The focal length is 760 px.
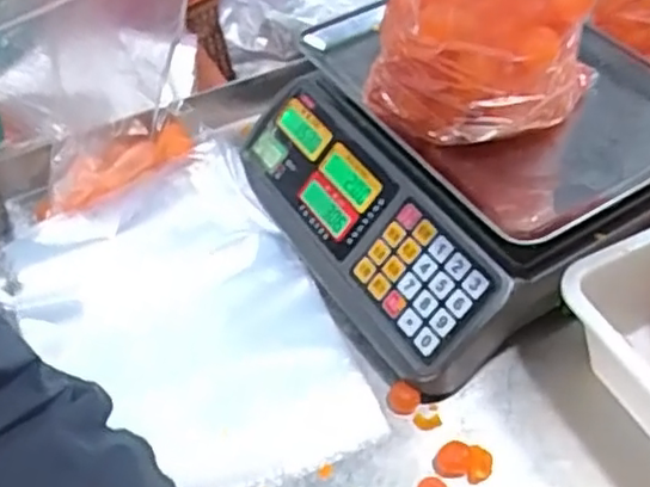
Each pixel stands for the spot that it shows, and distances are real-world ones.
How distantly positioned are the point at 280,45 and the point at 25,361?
89.7 centimetres

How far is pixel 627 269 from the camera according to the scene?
0.575 meters

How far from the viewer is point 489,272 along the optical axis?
56.8 centimetres

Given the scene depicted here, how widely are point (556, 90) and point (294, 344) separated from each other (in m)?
0.296

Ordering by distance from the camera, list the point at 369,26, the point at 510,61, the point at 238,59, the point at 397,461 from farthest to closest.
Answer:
the point at 238,59
the point at 369,26
the point at 397,461
the point at 510,61

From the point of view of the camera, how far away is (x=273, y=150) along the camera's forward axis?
74.3 cm

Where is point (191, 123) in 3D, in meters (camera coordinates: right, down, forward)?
(-0.136, -0.123, 0.787)

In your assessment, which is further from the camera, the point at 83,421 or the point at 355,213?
the point at 355,213

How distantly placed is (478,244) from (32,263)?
1.374 ft

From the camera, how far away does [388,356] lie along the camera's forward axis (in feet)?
2.039

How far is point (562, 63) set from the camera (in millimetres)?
530

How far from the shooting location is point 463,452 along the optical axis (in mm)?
562

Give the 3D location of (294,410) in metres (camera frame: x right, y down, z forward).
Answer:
(-0.023, 0.129, 0.600)

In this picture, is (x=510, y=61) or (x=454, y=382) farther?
(x=454, y=382)

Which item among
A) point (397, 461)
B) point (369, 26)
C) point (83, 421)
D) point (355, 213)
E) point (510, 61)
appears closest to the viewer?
point (83, 421)

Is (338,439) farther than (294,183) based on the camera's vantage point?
No

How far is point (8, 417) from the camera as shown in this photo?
1.277 feet

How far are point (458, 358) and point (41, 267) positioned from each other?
402mm

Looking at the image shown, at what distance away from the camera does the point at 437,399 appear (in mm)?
603

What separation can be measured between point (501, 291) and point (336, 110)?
0.849 ft

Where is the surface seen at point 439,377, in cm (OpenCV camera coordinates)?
(8.7, 10.3, 58.3)

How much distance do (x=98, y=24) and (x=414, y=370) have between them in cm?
43.0

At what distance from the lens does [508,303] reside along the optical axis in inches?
22.23
